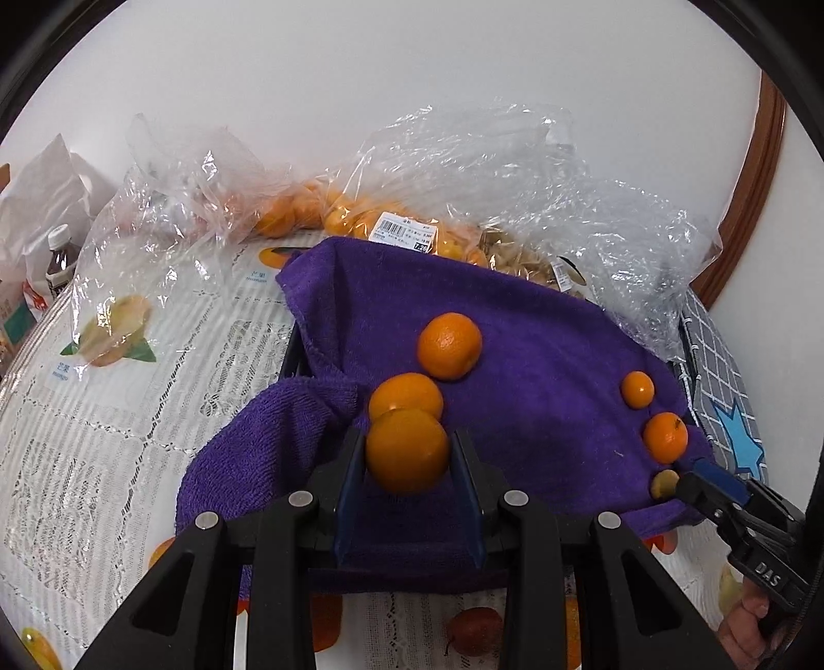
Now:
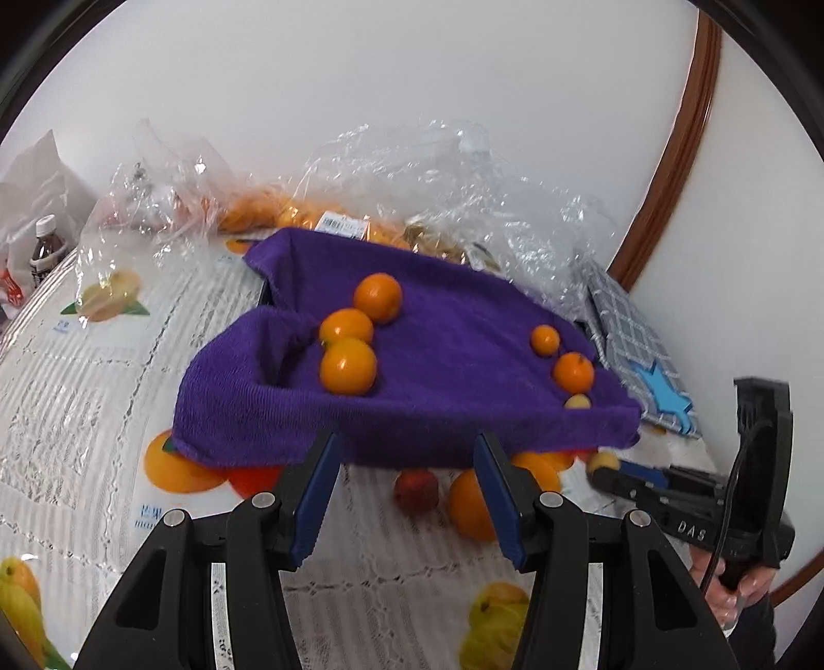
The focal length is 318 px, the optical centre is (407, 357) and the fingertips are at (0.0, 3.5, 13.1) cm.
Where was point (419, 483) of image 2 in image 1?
[479, 632]
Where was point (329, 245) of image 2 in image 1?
[386, 262]
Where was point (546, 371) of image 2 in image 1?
[636, 431]
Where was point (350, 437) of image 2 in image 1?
[400, 578]
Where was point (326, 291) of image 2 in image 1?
[382, 326]
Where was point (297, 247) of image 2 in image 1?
[345, 266]
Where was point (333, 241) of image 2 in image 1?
[391, 257]
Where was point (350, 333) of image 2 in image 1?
[411, 404]
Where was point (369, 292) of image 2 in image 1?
[438, 342]
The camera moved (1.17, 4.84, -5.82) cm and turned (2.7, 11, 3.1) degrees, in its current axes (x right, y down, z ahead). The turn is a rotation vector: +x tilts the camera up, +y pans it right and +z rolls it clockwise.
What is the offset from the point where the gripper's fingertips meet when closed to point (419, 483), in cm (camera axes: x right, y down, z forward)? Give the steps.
In image 1: (479, 632)
Lens distortion: too large to triangulate
Depth by eye: about 14.4 cm
Right of the camera: about 0.6 cm
Down from the camera: about 6.1 cm
From the fingertips = (right, down, depth) - fingertips = (0.6, 6.1, 14.4) - (0.0, 3.5, 13.1) = (0.6, 2.6, 1.3) cm
Between the fingers? no
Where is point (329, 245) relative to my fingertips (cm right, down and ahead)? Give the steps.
In image 1: (386, 262)
Lens distortion: too large to triangulate
Depth by eye: about 28.4 cm
Right of the camera: about -7.5 cm
Down from the camera: about -10.8 cm
From the fingertips = (right, down, depth) - fingertips = (-7.5, -10.8, 28.4) - (0.0, 3.5, 13.1) = (-7.5, -14.3, 15.3) cm
Between the fingers? no
